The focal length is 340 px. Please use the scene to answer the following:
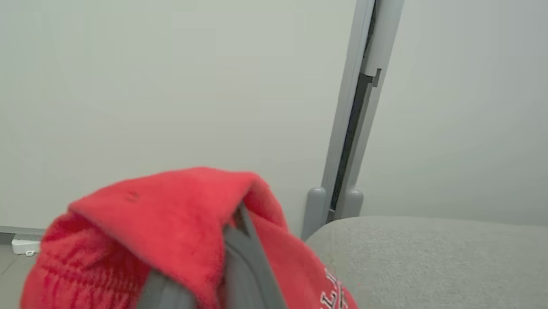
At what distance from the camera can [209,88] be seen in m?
0.635

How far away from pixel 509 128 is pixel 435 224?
1.222 ft

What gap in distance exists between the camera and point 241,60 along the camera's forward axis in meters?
0.620

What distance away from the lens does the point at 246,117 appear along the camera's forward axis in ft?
2.195

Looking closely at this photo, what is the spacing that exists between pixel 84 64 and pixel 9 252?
0.560 m

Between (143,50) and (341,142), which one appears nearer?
(143,50)

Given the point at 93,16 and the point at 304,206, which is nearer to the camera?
the point at 93,16

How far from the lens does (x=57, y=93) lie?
23.74 inches

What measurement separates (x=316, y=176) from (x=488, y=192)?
0.378 meters

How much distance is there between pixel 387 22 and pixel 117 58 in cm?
48.7

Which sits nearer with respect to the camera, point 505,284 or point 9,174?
point 505,284

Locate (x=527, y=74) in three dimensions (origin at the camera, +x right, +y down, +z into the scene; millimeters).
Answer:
(456, -145, 680)

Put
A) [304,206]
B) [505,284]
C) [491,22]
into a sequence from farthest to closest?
1. [304,206]
2. [491,22]
3. [505,284]

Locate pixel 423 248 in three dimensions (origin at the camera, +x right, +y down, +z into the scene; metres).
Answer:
(0.172, 0.110, 0.418)

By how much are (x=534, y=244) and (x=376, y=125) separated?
0.326m

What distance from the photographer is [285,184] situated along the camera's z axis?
74.5 cm

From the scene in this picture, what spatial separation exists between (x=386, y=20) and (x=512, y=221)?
21.96 inches

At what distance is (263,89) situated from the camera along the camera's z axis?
0.648 metres

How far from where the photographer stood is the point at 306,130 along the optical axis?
0.695m

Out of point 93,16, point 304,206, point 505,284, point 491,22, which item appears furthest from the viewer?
point 304,206

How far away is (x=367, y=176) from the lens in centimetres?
75.6

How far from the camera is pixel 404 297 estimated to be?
0.347 meters

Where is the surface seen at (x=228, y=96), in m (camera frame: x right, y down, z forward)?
(-0.088, -0.112, 0.647)
